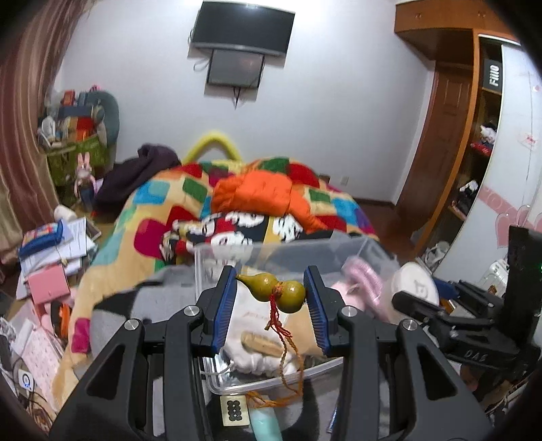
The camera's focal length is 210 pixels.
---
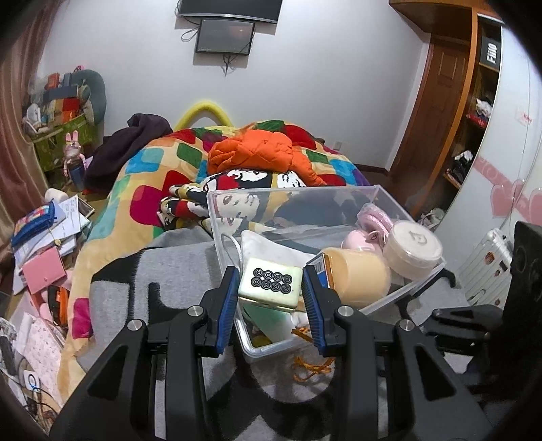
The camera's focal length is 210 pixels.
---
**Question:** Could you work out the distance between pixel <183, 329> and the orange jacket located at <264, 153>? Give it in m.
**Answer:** about 0.404 meters

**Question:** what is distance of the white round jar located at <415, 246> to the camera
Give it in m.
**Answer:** about 0.165 meters

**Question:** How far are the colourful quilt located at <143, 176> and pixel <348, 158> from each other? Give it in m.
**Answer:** about 2.123 meters

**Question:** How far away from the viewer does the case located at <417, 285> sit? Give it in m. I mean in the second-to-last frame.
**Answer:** about 0.154 meters

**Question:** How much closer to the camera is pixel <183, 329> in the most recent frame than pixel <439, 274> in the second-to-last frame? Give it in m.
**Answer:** 1.039 meters

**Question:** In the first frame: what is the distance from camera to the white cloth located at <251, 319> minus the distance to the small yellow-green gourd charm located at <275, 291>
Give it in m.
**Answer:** about 0.092 meters

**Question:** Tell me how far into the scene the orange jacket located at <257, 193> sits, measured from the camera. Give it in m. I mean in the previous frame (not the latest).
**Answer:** about 0.457 meters

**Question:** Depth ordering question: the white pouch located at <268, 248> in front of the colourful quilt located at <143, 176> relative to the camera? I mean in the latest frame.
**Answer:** yes

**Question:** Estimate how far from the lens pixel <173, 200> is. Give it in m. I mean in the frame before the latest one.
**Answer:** about 0.678 meters

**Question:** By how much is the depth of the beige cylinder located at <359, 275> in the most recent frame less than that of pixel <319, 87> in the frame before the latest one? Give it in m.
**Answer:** 1.322 meters

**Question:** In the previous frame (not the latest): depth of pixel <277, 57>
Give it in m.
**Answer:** about 1.280 meters

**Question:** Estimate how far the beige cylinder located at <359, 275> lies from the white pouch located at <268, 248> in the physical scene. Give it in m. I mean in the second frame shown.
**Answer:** about 0.095 meters

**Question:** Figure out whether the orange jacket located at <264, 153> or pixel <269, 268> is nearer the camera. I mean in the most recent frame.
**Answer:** pixel <269, 268>

